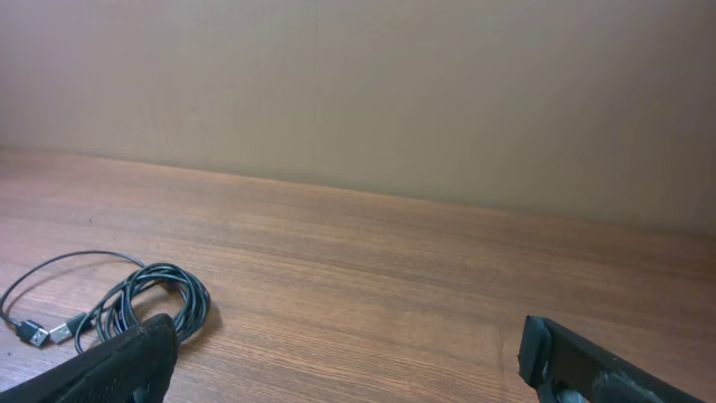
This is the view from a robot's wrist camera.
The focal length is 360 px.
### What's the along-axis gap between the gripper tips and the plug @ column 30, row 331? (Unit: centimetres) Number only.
16.5

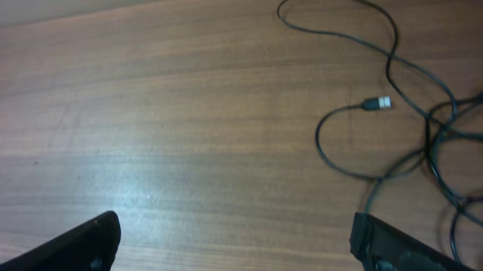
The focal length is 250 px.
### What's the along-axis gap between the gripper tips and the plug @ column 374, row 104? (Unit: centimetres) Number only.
23.6

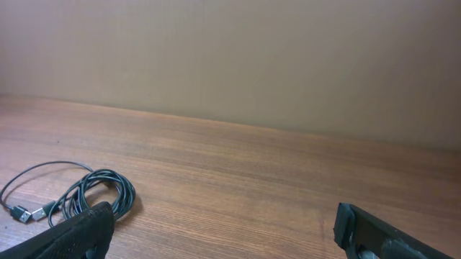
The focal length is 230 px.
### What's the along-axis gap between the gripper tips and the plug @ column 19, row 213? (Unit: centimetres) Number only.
16.5

